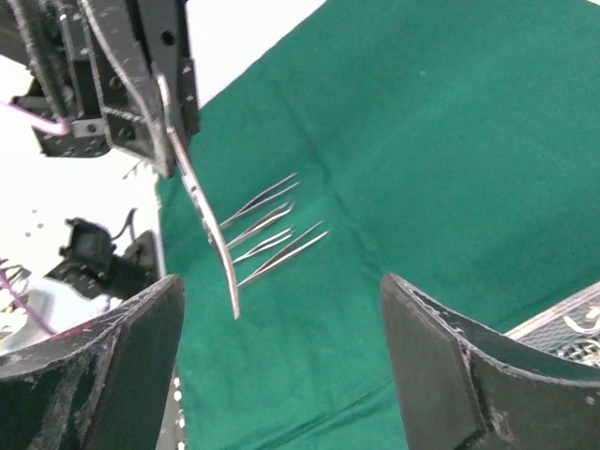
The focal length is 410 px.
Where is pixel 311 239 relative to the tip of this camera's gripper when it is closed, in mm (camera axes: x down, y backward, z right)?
(-5, -316, 19)

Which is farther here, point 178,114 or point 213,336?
point 213,336

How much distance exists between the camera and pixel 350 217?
1.463 feet

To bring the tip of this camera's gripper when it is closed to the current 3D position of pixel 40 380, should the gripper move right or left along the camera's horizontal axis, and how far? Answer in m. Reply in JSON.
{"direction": "left", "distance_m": 0.034}

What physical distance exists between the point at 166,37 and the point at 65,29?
0.178ft

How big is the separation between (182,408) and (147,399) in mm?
419

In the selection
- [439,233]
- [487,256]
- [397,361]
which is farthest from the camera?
[439,233]

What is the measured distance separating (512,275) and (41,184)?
0.842m

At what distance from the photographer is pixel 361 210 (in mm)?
441

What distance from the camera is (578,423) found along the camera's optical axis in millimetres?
51

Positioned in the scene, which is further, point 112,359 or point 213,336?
point 213,336

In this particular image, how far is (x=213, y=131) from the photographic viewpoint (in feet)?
2.288

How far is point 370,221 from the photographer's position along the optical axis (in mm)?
428

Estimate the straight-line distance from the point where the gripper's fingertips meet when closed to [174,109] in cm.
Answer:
11.8

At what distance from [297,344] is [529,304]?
0.218 metres

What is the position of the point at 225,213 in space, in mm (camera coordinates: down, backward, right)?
(-17, -581, -107)

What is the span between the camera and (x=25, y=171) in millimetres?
769

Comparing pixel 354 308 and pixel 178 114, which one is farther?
pixel 354 308

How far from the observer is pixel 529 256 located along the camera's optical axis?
324mm

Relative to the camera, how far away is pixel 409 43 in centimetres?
50.5

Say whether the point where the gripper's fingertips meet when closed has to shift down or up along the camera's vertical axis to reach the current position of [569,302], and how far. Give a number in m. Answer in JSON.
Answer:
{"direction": "down", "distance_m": 0.024}

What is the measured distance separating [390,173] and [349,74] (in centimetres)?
18.5

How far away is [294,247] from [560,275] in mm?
264

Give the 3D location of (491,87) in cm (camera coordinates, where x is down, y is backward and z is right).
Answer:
(-13.9, -41.1, 19.4)

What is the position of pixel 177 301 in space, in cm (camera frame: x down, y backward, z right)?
(2.6, -13.7, -4.2)

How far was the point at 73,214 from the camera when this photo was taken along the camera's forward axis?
867 mm

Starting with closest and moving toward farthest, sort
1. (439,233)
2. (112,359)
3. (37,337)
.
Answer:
(112,359), (439,233), (37,337)
